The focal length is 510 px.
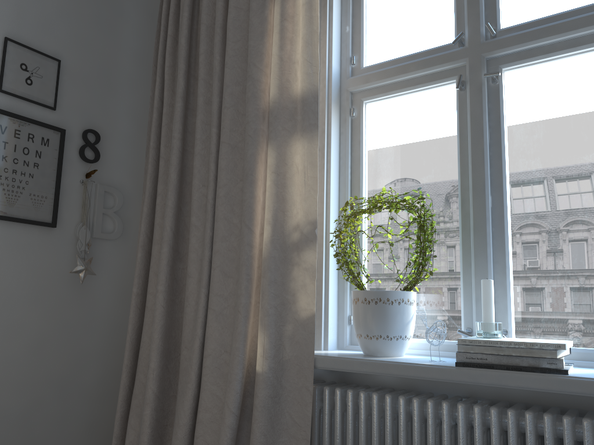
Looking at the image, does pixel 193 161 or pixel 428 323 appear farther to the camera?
pixel 193 161

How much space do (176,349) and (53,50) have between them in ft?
4.39

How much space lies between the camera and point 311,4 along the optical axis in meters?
1.80

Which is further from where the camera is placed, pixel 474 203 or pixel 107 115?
pixel 107 115

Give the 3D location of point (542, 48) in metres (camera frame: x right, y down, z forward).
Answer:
(0.79, -0.59, 1.65)

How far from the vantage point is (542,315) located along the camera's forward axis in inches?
61.7

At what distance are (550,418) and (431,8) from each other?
4.77 feet

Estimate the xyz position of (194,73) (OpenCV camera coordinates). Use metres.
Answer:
(-0.43, -0.67, 2.16)

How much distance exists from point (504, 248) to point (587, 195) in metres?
0.28

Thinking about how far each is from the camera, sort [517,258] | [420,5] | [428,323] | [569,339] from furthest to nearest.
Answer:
1. [420,5]
2. [428,323]
3. [517,258]
4. [569,339]

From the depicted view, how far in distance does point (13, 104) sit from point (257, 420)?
151cm

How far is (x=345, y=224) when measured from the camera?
5.86ft

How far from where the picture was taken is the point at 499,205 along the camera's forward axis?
5.45 feet

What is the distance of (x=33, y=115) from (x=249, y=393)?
1.39 metres

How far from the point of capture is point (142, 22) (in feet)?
8.33

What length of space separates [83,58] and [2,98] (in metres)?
0.43

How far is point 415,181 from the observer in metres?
1.87

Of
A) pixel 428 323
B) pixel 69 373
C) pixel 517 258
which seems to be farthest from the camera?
pixel 69 373

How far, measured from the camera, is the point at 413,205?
1.68 metres

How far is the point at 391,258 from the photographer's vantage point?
6.16 ft

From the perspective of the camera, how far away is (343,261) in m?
1.79

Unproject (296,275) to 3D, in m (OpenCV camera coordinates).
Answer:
(0.00, 0.14, 1.70)

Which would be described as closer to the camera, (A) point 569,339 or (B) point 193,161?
(A) point 569,339
